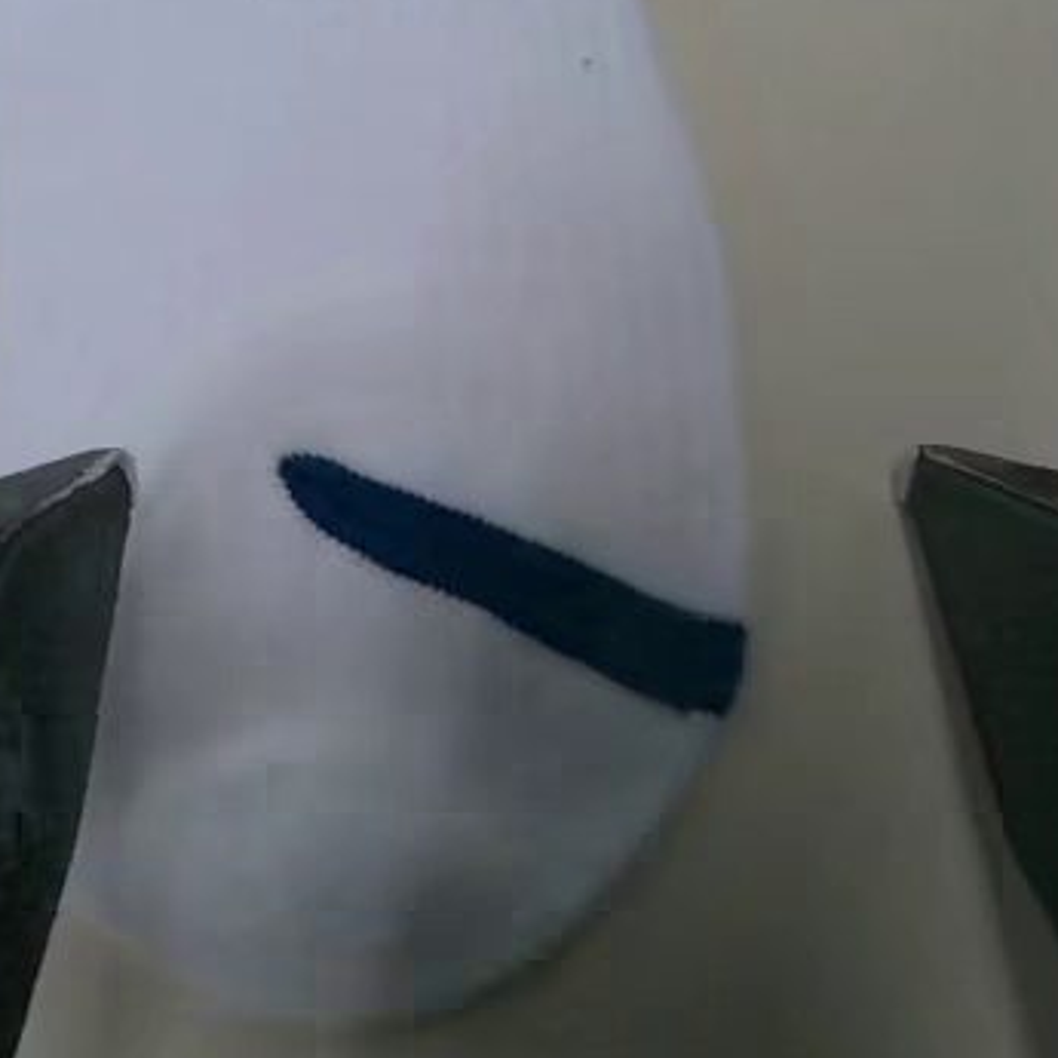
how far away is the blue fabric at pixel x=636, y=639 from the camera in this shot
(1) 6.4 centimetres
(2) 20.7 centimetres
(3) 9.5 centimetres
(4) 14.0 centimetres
(3)

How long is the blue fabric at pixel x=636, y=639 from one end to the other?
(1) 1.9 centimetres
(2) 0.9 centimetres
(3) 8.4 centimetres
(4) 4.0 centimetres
(4)

